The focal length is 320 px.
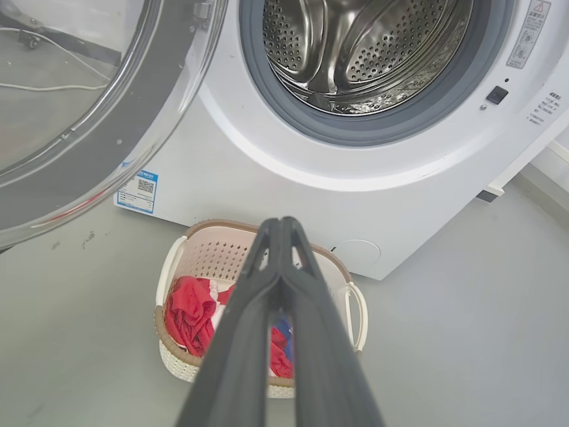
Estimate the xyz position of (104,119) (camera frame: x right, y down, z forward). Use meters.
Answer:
(-0.167, -0.087, 0.297)

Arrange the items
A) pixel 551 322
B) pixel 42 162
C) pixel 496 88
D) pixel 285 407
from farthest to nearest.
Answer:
1. pixel 551 322
2. pixel 285 407
3. pixel 496 88
4. pixel 42 162

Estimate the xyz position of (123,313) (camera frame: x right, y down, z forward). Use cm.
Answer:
(-26.5, 16.4, 53.4)

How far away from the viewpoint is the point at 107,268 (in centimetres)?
57.4

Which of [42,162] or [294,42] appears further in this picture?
[294,42]

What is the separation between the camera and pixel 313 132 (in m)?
0.50

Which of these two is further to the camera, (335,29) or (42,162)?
(335,29)

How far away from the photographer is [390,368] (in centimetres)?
63.8

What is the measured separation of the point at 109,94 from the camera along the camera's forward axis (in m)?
0.29

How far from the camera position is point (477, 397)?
2.194ft

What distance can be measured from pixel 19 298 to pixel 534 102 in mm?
814

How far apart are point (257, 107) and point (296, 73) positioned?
14.78 inches

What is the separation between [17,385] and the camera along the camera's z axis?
42.7 cm

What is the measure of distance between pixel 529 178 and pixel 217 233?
1.69m

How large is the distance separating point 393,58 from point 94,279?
78.5cm

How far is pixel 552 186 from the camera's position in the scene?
158.1 cm

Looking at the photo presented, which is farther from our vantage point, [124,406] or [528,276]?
[528,276]

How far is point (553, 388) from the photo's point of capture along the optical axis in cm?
75.3

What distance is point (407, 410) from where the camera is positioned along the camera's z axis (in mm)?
593

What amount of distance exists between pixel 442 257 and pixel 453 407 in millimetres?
430

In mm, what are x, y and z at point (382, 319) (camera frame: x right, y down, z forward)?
(218, 237, 714)

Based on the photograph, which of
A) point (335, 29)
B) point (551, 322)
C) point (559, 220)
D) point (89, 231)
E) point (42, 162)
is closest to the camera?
point (42, 162)

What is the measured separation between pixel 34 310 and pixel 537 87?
79.9 centimetres
